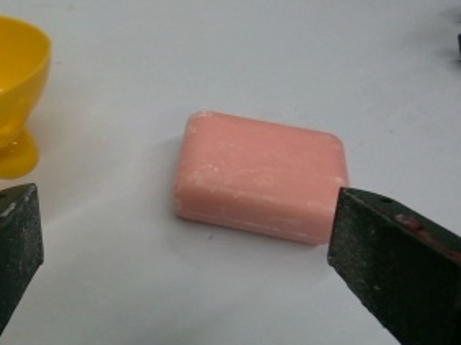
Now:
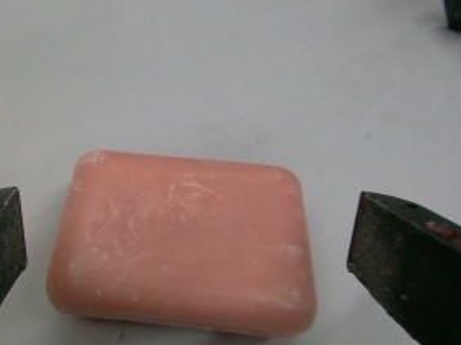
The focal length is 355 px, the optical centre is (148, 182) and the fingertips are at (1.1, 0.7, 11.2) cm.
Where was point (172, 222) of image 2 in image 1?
[259, 156]
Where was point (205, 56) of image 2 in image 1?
[271, 62]
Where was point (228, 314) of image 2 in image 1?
[294, 213]
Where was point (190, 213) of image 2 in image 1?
[271, 152]
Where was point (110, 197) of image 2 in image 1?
[217, 137]
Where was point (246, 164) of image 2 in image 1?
[307, 129]
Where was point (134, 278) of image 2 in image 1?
[236, 184]
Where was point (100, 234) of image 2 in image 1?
[212, 157]
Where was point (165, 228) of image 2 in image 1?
[255, 158]
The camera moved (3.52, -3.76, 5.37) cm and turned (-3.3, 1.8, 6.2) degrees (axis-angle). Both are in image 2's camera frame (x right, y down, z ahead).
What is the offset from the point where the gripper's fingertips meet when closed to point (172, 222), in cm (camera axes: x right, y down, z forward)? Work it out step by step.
Match in image 1: (259, 156)
Lens distortion: small
Without the rotation = (259, 156) rotated by (3.3, -1.8, -6.2) degrees = (243, 124)
Parallax in y = 124 - 222 = -98 px
Pixels from centre = 124 - 182 = -58 px
Depth = (focal length * move down - pixels from centre * move ahead) / parallax = (355 * (-3.76) - (-58) * 5.37) / (-98) = (-1334.8 - (-311.46)) / (-98) = -1023.34 / (-98) = 10.4 cm
Right of the camera = (x - centre x) * depth / focal length = (172 - 148) * 10.4 / 355 = 0.7 cm
Down from the camera = (y - centre y) * depth / focal length = (222 - 182) * 10.4 / 355 = 1.2 cm
Offset = (right, down, depth) - fingertips = (0.7, 1.2, 10.4) - (1.1, 0.7, 11.2) = (-0.4, 0.5, -0.8) cm
Between the fingers? yes
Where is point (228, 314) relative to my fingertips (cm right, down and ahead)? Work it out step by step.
Match in image 1: (294, 213)
Lens distortion: small
Without the rotation = (294, 213) rotated by (3.3, -1.8, -6.2) degrees = (282, 177)
Parallax in y = 177 - 314 = -137 px
Pixels from centre = 177 - 182 = -5 px
Depth = (focal length * move down - pixels from centre * move ahead) / parallax = (355 * (-3.76) - (-5) * 5.37) / (-137) = (-1334.8 - (-26.85)) / (-137) = -1307.95 / (-137) = 9.5 cm
Right of the camera = (x - centre x) * depth / focal length = (228 - 148) * 9.5 / 355 = 2.1 cm
Down from the camera = (y - centre y) * depth / focal length = (314 - 182) * 9.5 / 355 = 3.5 cm
Offset = (right, down, depth) - fingertips = (2.1, 3.5, 9.5) - (1.1, 0.7, 11.2) = (1.0, 2.8, -1.7) cm
Between the fingers? no
